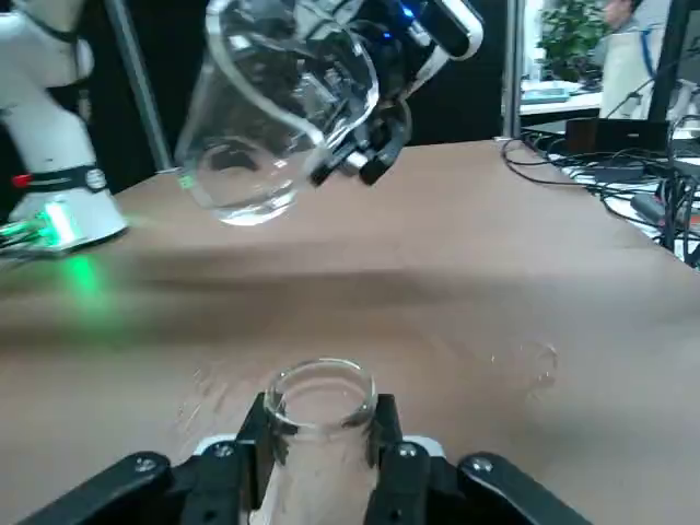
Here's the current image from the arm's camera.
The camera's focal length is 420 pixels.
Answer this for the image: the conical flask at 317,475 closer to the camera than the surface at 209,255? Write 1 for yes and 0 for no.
1

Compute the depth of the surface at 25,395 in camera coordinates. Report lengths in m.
approximately 0.433 m

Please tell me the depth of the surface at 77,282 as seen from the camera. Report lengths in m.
approximately 0.680 m

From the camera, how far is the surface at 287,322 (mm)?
approximately 509 mm

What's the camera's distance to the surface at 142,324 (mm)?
approximately 540 mm

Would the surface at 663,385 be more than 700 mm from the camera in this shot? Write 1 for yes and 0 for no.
0

